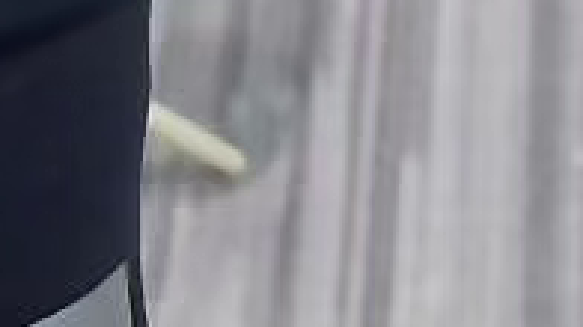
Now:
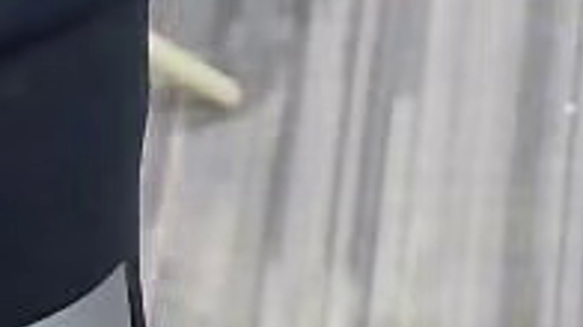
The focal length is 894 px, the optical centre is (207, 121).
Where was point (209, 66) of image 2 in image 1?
[213, 136]
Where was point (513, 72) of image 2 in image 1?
[521, 121]
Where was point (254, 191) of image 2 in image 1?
[261, 254]
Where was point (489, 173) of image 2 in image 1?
[504, 224]
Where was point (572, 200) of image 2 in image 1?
out of view
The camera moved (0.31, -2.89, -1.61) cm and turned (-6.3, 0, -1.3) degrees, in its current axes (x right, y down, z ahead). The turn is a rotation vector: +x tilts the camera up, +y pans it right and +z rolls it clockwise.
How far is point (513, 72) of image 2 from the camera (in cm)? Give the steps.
Match in image 1: (521, 121)
Lens distortion: small
Corrected for the turn = (521, 121) rotated by (6.3, 0, 1.3) degrees = (524, 30)
Shift in y = 30 - 72 = -42 px
Pixels from centre = 30 - 121 = -91 px
Depth = (focal length * move down - pixels from centre * move ahead) / shift = (894 * (-2.89) - (-91) * (-1.61)) / (-42) = (-2583.66 - 146.51) / (-42) = -2730.17 / (-42) = 65.0 cm
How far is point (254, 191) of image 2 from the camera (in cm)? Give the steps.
Match in image 1: (261, 254)
Lens distortion: small
Corrected for the turn = (261, 254) rotated by (6.3, 0, 1.3) degrees = (259, 156)
Shift in y = 156 - 191 = -35 px
Pixels from centre = 156 - 121 = 35 px
Depth = (focal length * move down - pixels from centre * move ahead) / shift = (894 * (-2.89) - 35 * (-1.61)) / (-35) = (-2583.66 - (-56.35)) / (-35) = -2527.31 / (-35) = 72.2 cm
